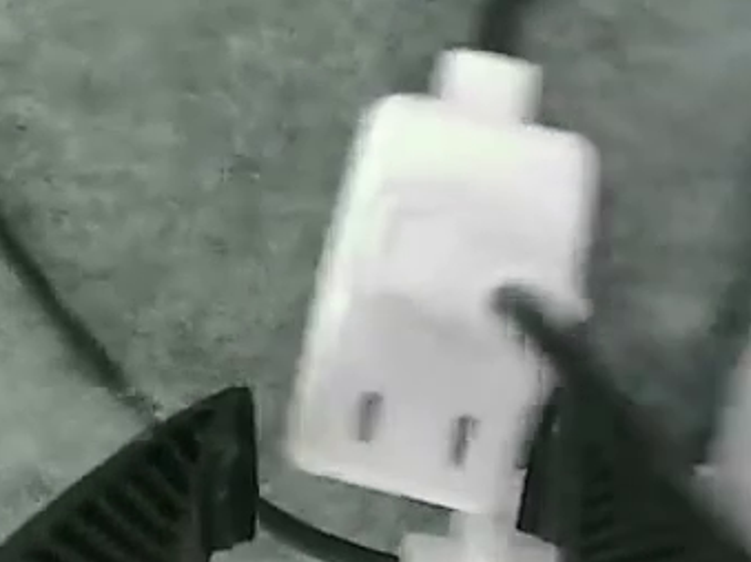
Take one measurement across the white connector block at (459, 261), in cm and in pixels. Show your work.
Actual size ≈ 5.3 cm
Edges: (401, 494), (510, 58)
Size in the image = sqrt((510 - 401)^2 + (494 - 58)^2) = 449 px
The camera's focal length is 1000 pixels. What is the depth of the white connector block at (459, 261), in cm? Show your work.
Depth = focal length * actual size / size in the image = 1000 * 5.3 / 449 = 11.8 cm
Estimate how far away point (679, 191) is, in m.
0.14
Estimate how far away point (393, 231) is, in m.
0.12
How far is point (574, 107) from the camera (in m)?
0.14
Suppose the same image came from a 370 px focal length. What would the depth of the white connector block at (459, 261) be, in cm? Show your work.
Depth = focal length * actual size / size in the image = 370 * 5.3 / 449 = 4.4 cm
